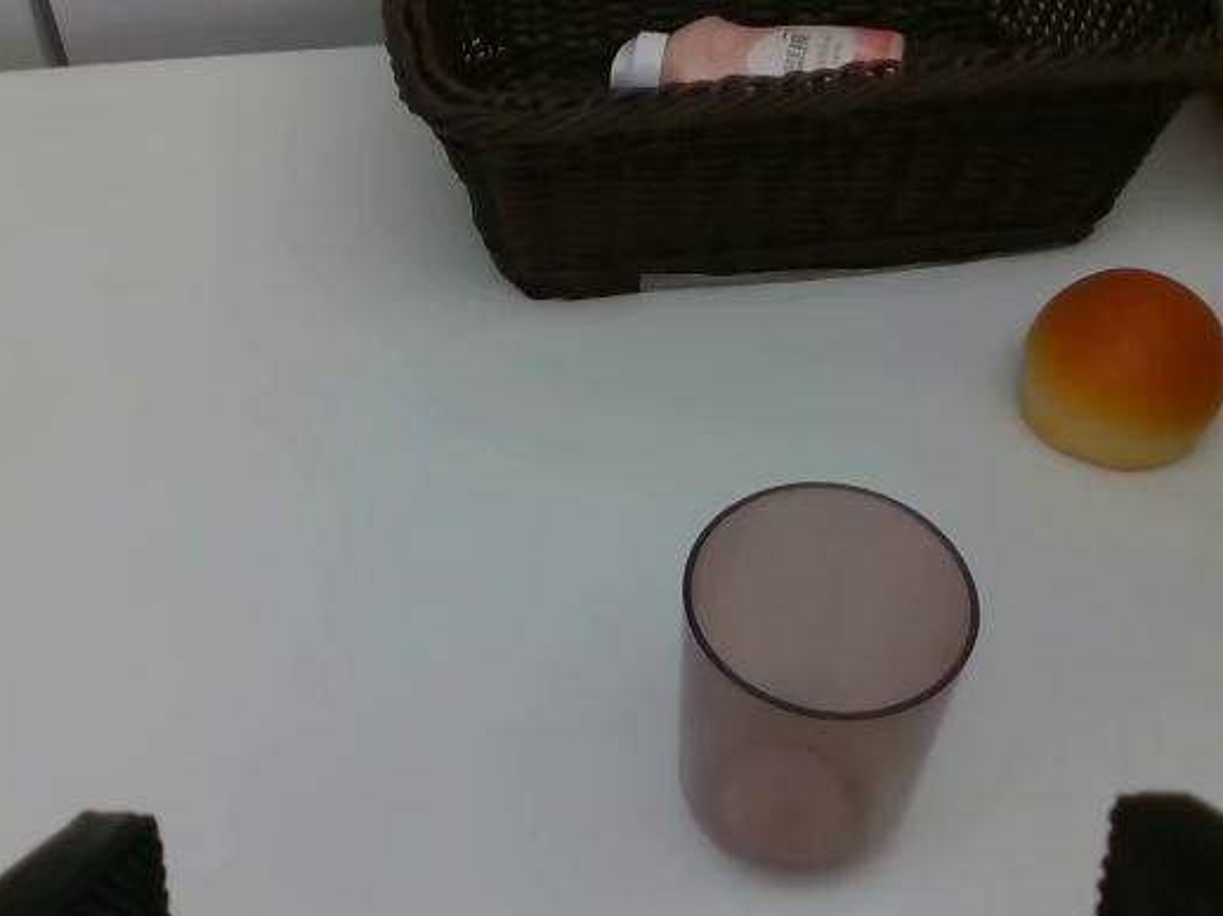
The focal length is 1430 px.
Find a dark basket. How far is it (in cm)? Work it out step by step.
Location: (818, 159)
Opposite edges: (411, 112), (1176, 112)
Span in pixels = 1176 − 411 = 765 px
Physical span ≈ 25.4 cm
Depth = focal length × physical span / span in pixels = 1430 × 25.4 / 765 = 47.5 cm
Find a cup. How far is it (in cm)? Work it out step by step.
Location: (827, 671)
Opposite edges: (825, 872), (833, 485)
Span in pixels = √((833 − 825)² + (872 − 485)²) = 387 px
Physical span ≈ 10.3 cm
Depth = focal length × physical span / span in pixels = 1430 × 10.3 / 387 = 38.1 cm
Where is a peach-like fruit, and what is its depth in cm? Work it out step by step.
Location: (1127, 367)
Opposite edges: (1093, 464), (1156, 274)
Span in pixels = √((1156 − 1093)² + (464 − 274)²) = 200 px
Physical span ≈ 6.4 cm
Depth = focal length × physical span / span in pixels = 1430 × 6.4 / 200 = 45.8 cm
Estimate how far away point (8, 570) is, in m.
0.46
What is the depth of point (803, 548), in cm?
37.2
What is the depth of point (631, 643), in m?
0.44
